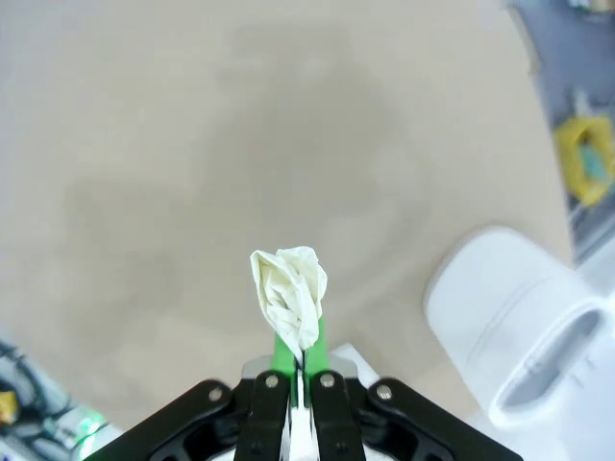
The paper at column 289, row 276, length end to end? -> About 1.5 inches.
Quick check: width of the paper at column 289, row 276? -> That'd be about 0.9 inches.
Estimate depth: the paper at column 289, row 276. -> About 4.9 inches from the camera.
